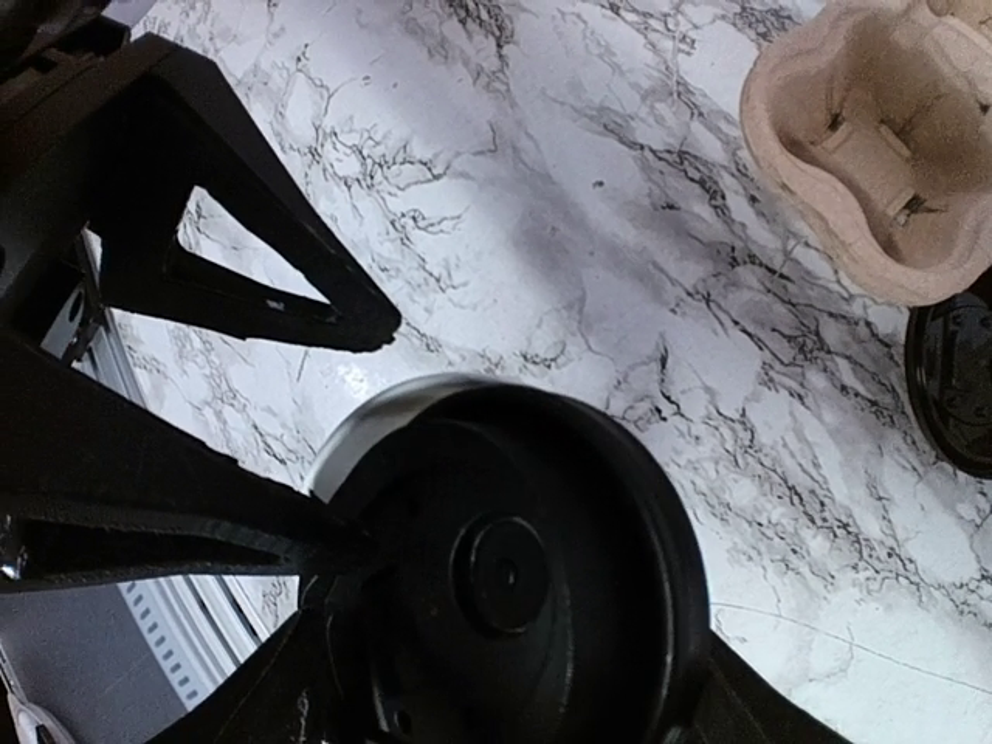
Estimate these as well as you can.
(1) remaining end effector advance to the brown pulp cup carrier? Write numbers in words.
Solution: thirteen centimetres
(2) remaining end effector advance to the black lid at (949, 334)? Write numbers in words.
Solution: nine centimetres
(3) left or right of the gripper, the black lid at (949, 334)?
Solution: right
